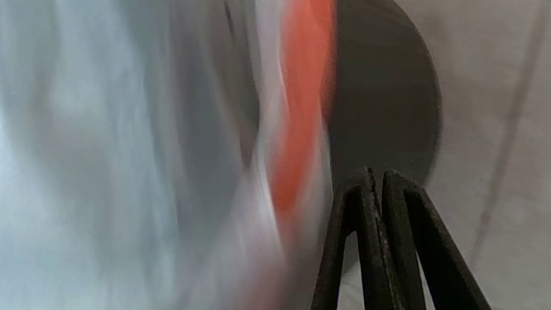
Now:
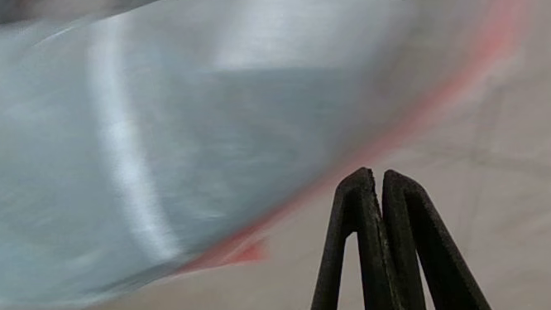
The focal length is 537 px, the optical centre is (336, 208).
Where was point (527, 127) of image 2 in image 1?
[515, 275]
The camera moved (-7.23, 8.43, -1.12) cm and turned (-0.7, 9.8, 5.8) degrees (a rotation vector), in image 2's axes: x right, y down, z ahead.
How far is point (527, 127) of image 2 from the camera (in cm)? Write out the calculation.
Match in image 1: (515, 275)
Lens distortion: small
With the camera's turn undone = (515, 275) rotated by (0.7, -9.8, -5.8) degrees = (423, 253)
Disparity in y = 253 - 127 = 126 px
Pixels from centre = 253 - 208 = 45 px
Depth = (focal length * move down - pixels from centre * move ahead) / disparity = (537 * 8.43 - 45 * (-1.12)) / 126 = (4526.91 - (-50.4)) / 126 = 4577.31 / 126 = 36.3 cm
